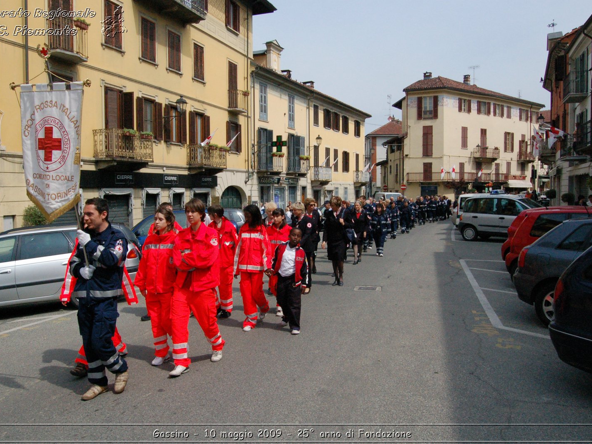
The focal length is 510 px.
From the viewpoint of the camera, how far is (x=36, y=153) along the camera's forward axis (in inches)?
221

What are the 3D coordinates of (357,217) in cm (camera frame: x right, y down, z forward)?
(176, -13, 1449)

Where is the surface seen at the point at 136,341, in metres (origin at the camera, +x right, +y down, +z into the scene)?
(-2.08, 1.57, 6.57)

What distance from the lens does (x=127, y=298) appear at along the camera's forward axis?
209 inches

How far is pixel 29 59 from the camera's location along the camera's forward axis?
15.9 meters

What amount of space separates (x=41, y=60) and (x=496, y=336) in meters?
16.0

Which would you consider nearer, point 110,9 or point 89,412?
point 89,412

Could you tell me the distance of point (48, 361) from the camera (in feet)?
19.1

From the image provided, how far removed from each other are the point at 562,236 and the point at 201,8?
72.2 feet

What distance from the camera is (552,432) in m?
3.93

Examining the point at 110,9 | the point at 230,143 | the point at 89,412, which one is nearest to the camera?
the point at 89,412

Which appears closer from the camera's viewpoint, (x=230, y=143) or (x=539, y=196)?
(x=230, y=143)

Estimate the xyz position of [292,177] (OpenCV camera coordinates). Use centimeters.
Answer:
(-28, -316, 3635)

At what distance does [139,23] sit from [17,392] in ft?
63.2

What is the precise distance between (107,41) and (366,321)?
16.5 m

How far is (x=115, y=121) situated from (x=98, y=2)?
4355mm

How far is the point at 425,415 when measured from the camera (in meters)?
4.21

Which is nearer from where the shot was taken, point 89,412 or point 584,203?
point 89,412

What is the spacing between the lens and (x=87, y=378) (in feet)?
16.3

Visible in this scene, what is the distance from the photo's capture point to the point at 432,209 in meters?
37.2

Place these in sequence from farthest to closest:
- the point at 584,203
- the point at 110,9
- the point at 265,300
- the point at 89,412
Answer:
1. the point at 110,9
2. the point at 584,203
3. the point at 265,300
4. the point at 89,412

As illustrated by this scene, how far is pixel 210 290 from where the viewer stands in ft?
18.3

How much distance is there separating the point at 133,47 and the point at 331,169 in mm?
23581
